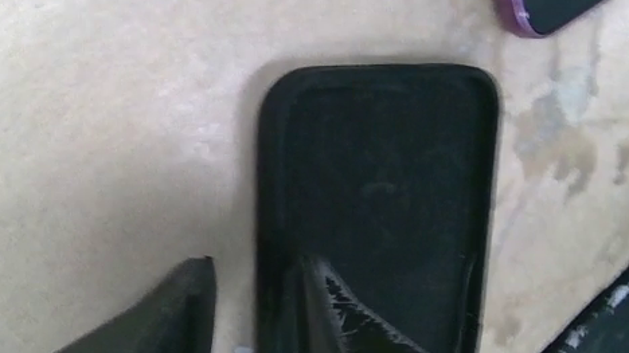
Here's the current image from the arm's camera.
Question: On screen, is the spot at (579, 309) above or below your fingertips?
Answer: below

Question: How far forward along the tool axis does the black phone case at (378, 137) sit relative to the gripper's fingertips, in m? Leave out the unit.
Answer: 0.03

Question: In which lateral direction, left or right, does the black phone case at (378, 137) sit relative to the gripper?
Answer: right

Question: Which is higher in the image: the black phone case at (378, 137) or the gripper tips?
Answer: the black phone case at (378, 137)

